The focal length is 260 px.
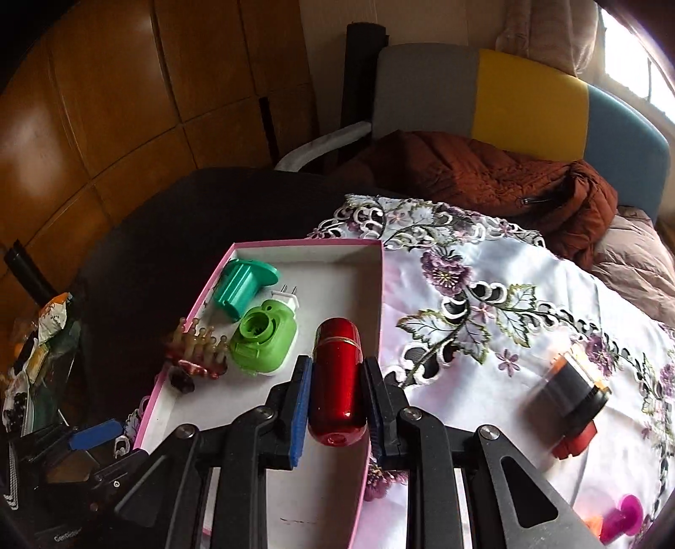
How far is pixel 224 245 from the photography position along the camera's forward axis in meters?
0.36

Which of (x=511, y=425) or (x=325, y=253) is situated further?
(x=325, y=253)

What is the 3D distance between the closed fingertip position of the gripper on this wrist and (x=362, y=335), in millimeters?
104

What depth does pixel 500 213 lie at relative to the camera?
43.7 centimetres

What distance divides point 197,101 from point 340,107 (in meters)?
0.74

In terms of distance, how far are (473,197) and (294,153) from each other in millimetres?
492

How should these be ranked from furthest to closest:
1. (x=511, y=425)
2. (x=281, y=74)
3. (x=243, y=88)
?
(x=281, y=74) > (x=243, y=88) > (x=511, y=425)

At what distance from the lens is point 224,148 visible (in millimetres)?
879

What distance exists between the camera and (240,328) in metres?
0.20

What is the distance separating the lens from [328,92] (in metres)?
1.07

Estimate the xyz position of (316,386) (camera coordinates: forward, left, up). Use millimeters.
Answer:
(102, 8, -37)

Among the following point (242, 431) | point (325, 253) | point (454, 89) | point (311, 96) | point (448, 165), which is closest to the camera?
point (242, 431)

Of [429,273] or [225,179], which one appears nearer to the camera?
[429,273]

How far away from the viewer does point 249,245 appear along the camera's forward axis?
30.6cm

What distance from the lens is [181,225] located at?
44.3cm

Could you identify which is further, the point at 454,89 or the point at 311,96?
the point at 311,96

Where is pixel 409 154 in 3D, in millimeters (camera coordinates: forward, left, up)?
(582, -191, 365)

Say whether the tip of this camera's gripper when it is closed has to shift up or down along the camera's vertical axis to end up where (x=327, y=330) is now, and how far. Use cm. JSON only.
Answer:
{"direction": "up", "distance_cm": 2.0}

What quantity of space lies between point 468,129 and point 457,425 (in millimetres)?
835

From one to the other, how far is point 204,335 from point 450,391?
0.699 ft

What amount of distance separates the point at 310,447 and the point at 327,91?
4.896 feet

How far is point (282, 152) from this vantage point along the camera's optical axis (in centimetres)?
113.6

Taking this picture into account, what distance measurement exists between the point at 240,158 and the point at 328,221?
88.3 cm

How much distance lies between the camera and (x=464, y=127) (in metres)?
0.62

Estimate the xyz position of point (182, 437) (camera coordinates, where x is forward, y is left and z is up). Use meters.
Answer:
(0.060, 0.047, -0.043)

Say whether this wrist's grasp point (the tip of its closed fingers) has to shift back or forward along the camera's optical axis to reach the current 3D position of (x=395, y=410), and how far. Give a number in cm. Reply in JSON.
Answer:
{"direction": "back", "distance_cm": 4.9}

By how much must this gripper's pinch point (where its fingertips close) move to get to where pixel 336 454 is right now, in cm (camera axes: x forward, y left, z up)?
(3.7, 0.1, -8.1)
